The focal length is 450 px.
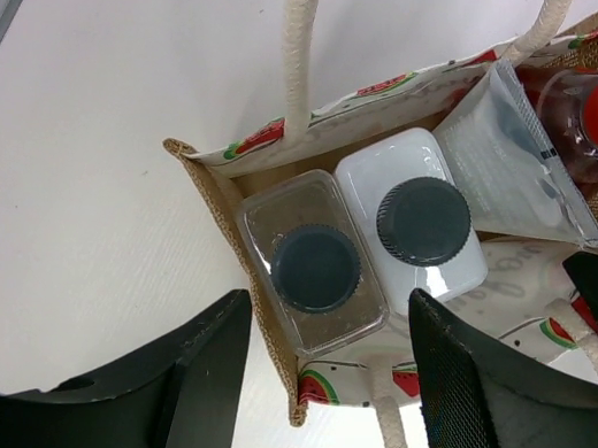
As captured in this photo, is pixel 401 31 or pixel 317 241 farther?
pixel 401 31

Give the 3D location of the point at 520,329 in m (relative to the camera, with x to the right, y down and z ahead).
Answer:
(0.121, 0.057, 0.235)

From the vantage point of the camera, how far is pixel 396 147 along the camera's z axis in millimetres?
188

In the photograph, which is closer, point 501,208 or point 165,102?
point 501,208

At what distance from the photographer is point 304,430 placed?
1.130 ft

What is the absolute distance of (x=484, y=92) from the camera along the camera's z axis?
6.53 inches

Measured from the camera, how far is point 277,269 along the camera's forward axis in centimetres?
17.2

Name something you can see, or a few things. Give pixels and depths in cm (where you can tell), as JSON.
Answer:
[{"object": "white bottle", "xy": [421, 222], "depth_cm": 16.9}, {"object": "clear bottle", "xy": [315, 268]}, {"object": "silvery pouch", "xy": [513, 156], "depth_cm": 16.8}]

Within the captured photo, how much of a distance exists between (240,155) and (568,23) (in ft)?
1.001

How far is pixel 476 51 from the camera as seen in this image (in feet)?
1.148

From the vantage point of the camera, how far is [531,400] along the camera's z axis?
0.197 ft

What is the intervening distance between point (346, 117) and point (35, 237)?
0.258m

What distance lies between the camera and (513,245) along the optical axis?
0.881 feet

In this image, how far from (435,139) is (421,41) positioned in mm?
194

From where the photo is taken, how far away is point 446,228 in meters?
0.169

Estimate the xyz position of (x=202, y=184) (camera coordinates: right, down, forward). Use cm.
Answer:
(-4.0, -1.7, 19.3)

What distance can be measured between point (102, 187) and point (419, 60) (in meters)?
0.260

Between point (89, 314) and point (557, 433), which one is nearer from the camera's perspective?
point (557, 433)
